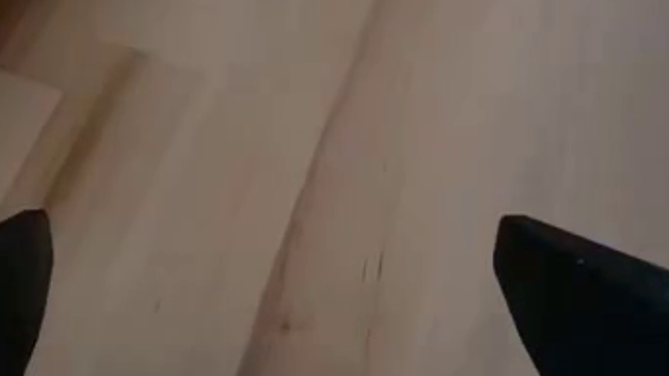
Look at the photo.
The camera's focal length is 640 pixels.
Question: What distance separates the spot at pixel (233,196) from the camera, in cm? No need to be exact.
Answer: That's 20 centimeters.

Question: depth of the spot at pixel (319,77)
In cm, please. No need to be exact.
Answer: I'd estimate 22 centimeters.

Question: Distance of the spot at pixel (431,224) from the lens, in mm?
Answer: Roughly 210 millimeters from the viewpoint.

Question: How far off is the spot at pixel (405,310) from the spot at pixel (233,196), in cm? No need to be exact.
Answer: Close to 6 centimeters.

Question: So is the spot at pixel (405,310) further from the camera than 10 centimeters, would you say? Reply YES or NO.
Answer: YES

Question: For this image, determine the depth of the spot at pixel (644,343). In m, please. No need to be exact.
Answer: It's roughly 0.08 meters from the lens.

